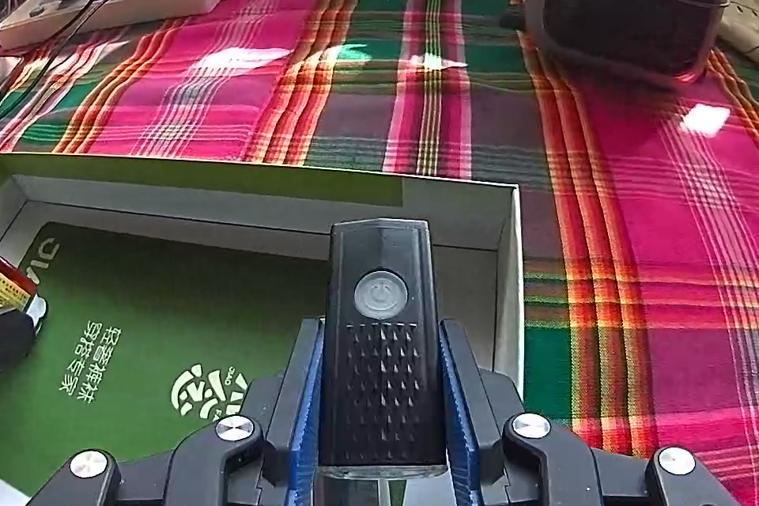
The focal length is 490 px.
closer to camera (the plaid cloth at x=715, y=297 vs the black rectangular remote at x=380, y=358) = black rectangular remote
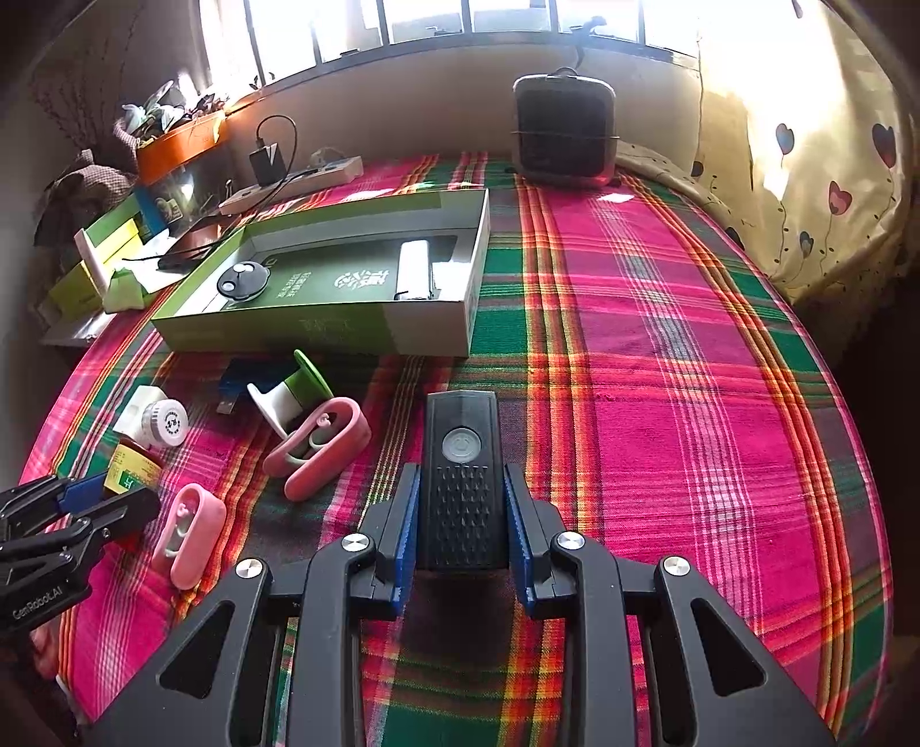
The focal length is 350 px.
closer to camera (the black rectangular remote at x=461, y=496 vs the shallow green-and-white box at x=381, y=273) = black rectangular remote
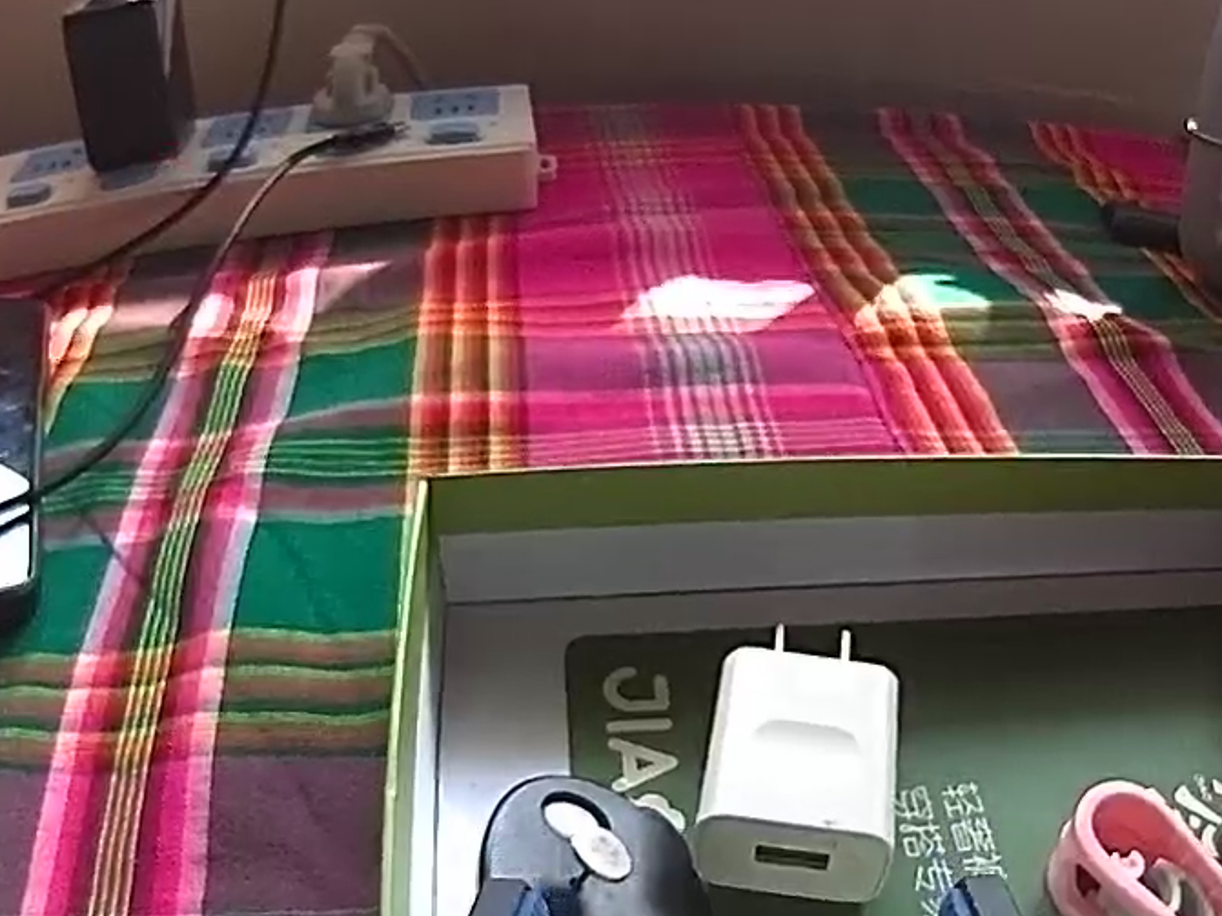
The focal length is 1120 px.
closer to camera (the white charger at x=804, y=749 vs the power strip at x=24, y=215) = white charger
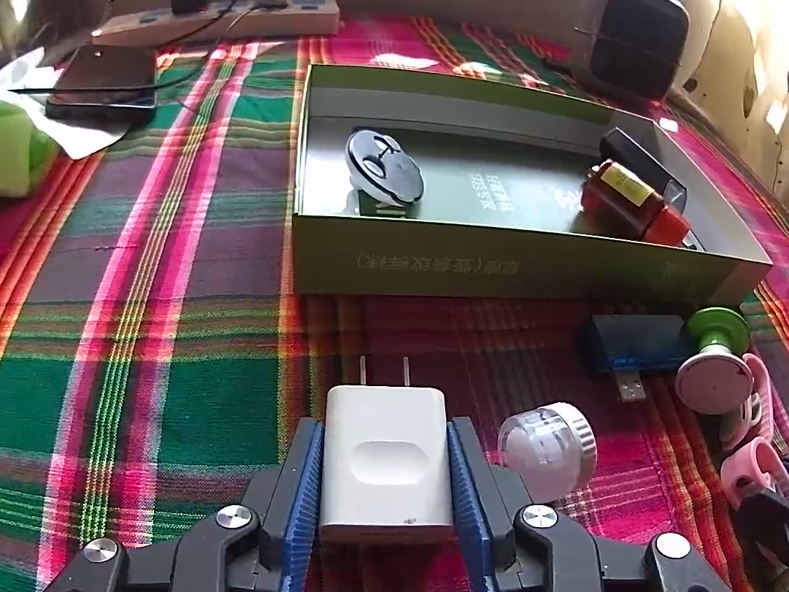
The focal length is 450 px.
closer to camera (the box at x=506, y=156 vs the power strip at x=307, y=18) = box
